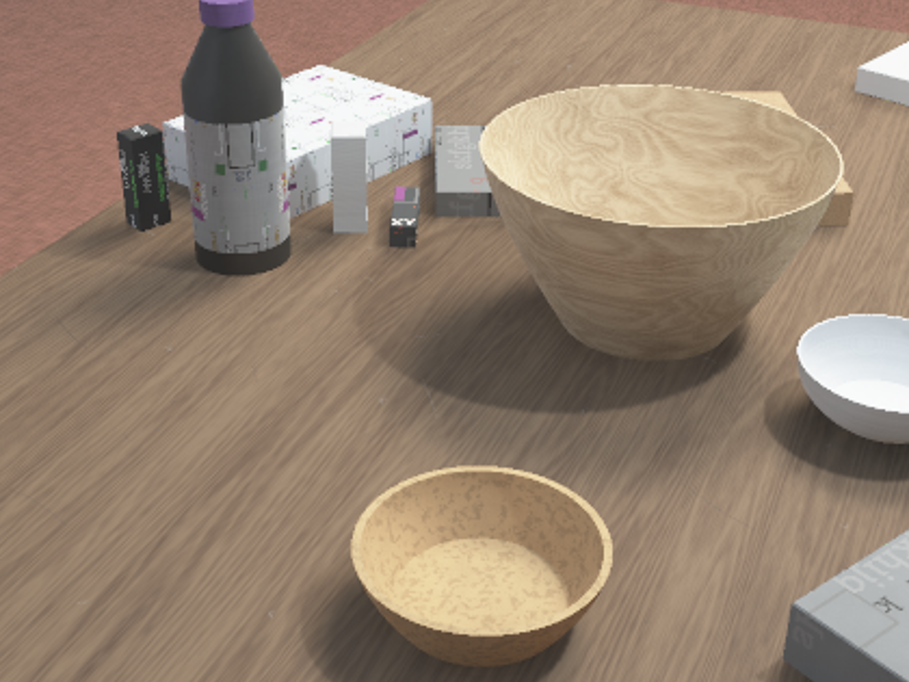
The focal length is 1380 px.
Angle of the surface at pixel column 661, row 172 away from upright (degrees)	25
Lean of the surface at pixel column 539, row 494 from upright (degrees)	21
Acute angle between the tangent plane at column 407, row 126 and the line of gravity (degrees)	0
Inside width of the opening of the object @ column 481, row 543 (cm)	9.8
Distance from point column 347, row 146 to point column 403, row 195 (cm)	6.0
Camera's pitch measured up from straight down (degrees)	59
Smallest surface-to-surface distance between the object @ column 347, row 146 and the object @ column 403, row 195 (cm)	1.5
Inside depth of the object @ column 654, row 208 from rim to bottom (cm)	9.8
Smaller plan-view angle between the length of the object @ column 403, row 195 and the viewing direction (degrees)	1
